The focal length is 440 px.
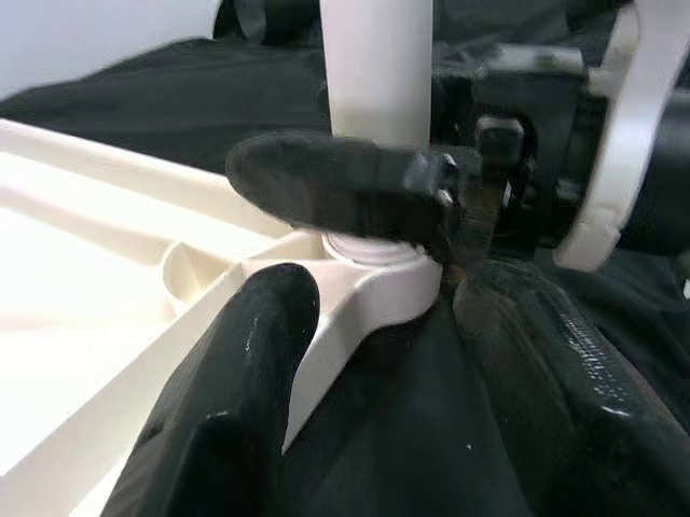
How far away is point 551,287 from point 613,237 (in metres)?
0.040

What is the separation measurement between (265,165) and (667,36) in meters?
0.094

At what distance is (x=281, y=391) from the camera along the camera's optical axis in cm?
7.1

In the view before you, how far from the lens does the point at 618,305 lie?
217mm

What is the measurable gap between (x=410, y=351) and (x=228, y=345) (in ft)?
0.503

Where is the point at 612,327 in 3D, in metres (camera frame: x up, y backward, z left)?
(-0.035, -0.213, -0.131)

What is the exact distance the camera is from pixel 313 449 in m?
0.171

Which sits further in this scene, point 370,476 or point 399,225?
point 370,476

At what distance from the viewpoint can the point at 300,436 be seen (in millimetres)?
175

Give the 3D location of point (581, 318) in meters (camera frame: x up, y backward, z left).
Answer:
(-0.010, -0.069, -0.037)

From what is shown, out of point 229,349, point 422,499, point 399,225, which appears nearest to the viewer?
point 229,349

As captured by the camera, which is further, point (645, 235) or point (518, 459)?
point (645, 235)

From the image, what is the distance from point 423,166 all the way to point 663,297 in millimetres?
189

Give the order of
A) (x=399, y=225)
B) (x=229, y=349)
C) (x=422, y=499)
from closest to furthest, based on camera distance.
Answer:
(x=229, y=349) → (x=399, y=225) → (x=422, y=499)

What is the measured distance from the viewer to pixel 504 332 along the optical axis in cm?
7.7

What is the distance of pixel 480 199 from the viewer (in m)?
0.115

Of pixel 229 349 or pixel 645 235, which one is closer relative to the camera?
pixel 229 349

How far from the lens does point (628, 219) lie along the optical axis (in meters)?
0.113

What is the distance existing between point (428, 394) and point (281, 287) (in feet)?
0.422

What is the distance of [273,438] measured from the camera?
66 millimetres

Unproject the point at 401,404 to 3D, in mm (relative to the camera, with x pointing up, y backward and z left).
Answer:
(-63, -187, -24)

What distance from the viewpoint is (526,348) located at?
68 millimetres
